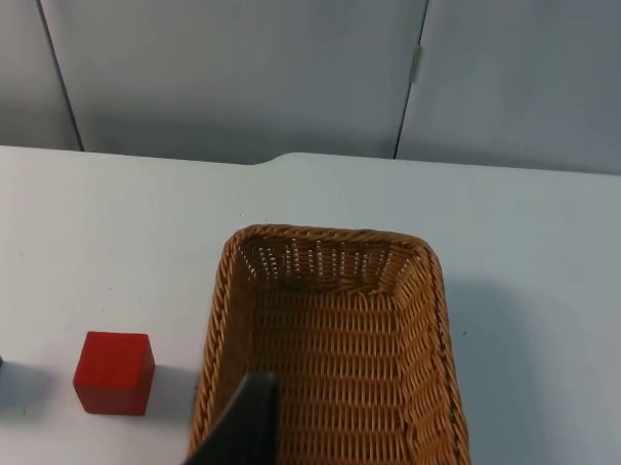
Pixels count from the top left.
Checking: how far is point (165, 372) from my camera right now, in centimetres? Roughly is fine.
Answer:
about 55 centimetres
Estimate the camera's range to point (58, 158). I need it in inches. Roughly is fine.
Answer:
about 29 inches
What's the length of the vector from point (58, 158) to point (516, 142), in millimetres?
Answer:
about 549 millimetres
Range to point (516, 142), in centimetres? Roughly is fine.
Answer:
about 78 centimetres
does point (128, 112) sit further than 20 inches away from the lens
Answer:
yes
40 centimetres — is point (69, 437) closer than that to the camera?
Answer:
no
